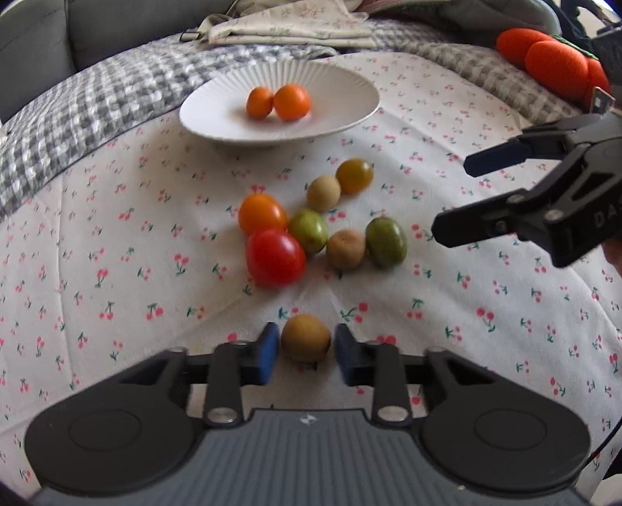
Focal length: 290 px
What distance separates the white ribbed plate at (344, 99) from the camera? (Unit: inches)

Approximately 11 in.

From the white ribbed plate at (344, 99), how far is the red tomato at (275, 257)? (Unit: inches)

Close to 9 in.

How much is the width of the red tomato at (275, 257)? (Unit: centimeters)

Approximately 3 cm.

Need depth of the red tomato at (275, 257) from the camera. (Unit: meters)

The depth is 0.17 m.

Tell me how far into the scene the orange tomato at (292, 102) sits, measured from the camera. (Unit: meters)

Looks like 0.27 m.

